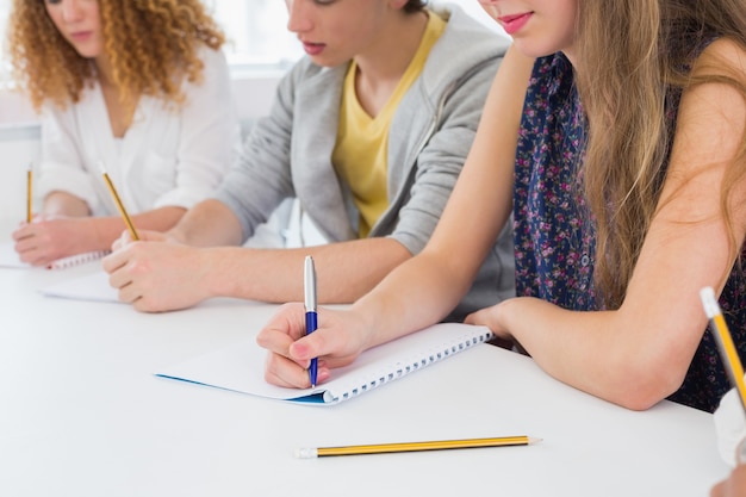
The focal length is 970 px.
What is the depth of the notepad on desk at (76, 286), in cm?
142.9
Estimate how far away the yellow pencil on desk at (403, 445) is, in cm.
85.7
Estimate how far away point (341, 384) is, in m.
1.068
